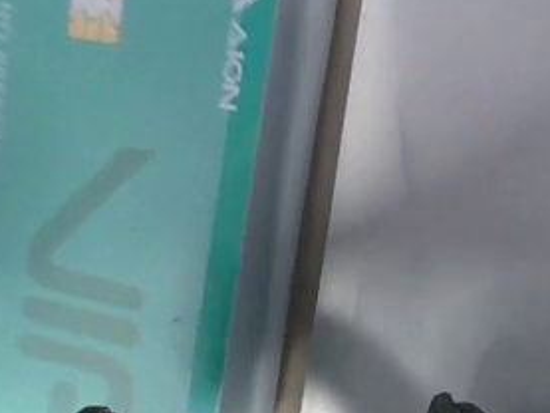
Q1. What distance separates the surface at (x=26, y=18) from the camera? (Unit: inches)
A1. Close to 4.5 inches.

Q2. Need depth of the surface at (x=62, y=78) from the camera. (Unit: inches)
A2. Somewhere near 4.5 inches.

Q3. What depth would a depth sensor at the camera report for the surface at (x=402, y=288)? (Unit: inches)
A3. Close to 4.2 inches.

